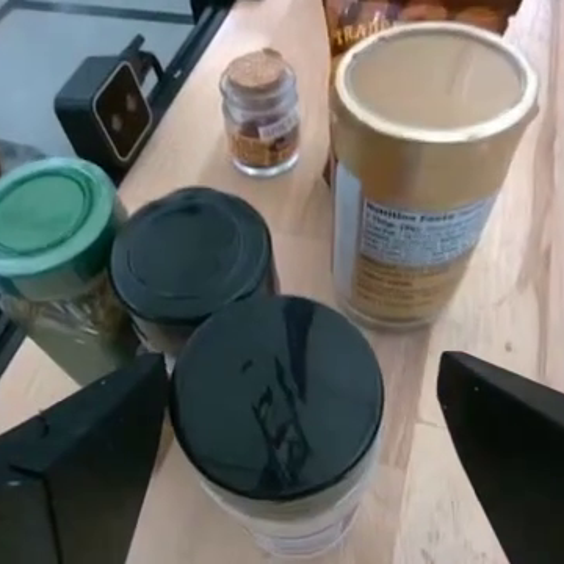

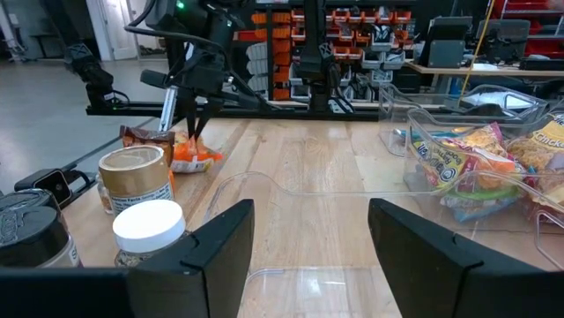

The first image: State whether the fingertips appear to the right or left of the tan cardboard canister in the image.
left
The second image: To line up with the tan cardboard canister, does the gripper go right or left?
left
